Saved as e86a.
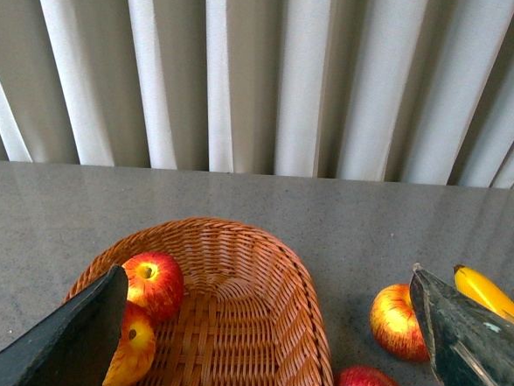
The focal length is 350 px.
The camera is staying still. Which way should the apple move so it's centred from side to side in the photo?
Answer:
left
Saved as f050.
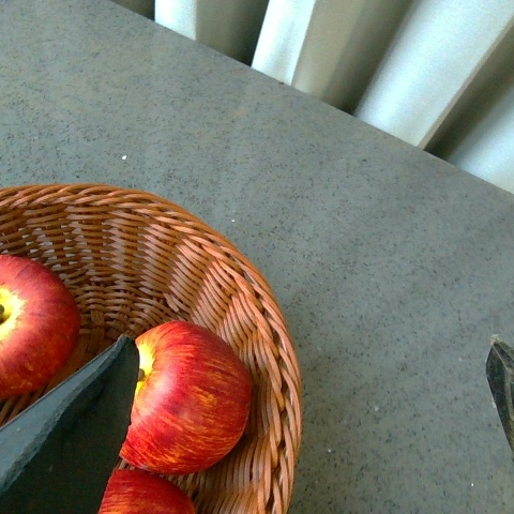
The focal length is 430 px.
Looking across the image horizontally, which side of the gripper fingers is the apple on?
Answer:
left
